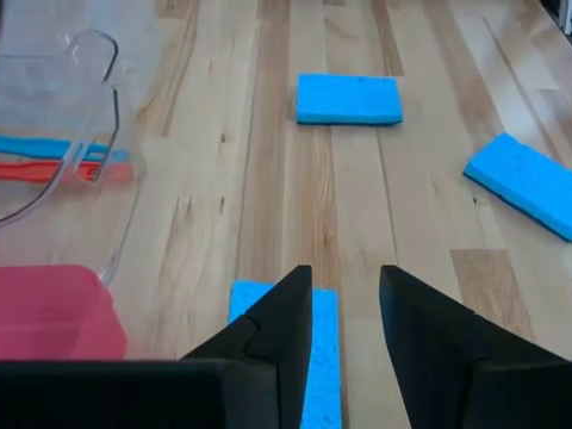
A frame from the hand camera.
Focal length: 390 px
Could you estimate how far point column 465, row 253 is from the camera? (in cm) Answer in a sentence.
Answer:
The distance from the camera to point column 465, row 253 is 28.3 cm.
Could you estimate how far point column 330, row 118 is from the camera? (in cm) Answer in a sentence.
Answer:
The distance from the camera to point column 330, row 118 is 36.0 cm.
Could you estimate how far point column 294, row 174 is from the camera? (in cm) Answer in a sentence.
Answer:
The distance from the camera to point column 294, row 174 is 33.1 cm.
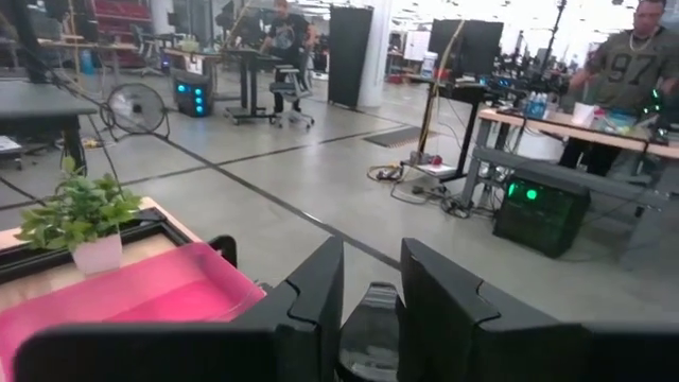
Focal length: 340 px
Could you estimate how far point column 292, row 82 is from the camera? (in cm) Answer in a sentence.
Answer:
The distance from the camera to point column 292, row 82 is 500.4 cm.
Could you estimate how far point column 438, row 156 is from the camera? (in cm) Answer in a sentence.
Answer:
The distance from the camera to point column 438, row 156 is 385.3 cm.
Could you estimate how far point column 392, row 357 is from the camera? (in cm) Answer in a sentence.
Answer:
The distance from the camera to point column 392, row 357 is 7.3 cm.
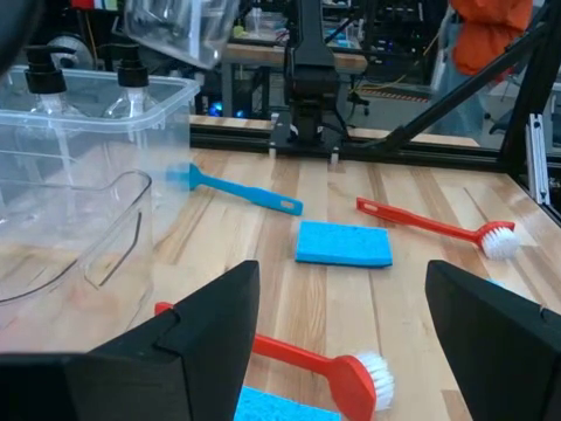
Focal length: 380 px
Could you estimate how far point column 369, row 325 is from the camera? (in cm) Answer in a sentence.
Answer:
The distance from the camera to point column 369, row 325 is 32.3 cm.
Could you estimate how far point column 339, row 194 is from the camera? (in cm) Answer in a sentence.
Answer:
The distance from the camera to point column 339, row 194 is 53.3 cm.
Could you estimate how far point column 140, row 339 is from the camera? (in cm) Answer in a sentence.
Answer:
The distance from the camera to point column 140, row 339 is 6.4 cm.
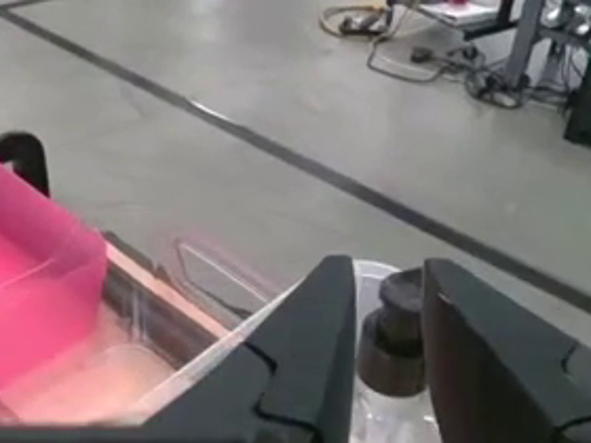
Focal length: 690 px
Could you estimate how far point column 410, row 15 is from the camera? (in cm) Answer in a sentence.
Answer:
The distance from the camera to point column 410, row 15 is 377.1 cm.
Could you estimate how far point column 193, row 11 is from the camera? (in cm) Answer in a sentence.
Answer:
The distance from the camera to point column 193, row 11 is 355.4 cm.
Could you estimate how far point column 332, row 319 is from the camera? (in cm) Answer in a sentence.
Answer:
The distance from the camera to point column 332, row 319 is 8.3 cm.
